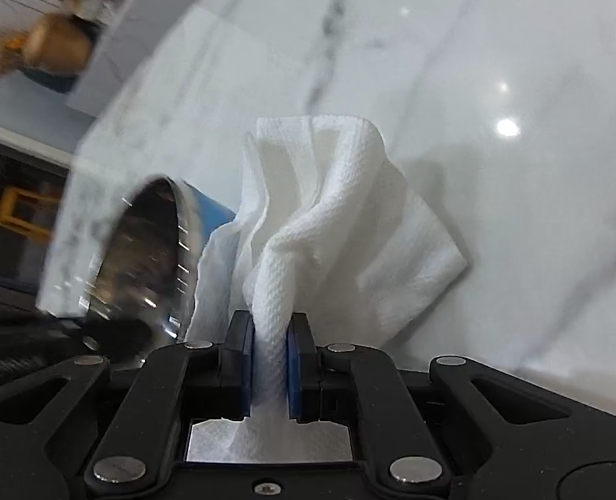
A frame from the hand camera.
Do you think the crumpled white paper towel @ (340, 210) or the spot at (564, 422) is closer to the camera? The spot at (564, 422)
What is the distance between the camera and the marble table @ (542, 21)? 15.8 centimetres
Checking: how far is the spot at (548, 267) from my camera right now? 13.9 centimetres
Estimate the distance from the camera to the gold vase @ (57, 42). 206.7 centimetres
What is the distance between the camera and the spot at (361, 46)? 24.4 centimetres
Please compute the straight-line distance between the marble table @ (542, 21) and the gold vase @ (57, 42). 247.4 centimetres
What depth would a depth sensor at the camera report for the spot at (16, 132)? 240.0 centimetres
